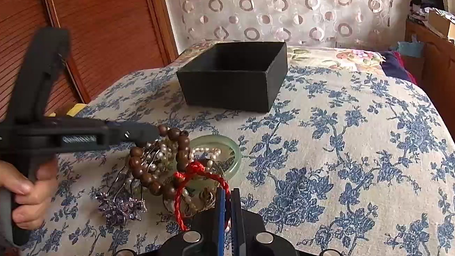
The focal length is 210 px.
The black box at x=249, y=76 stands 5.7 cm high.
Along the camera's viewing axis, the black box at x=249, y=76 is 23.9 cm out.
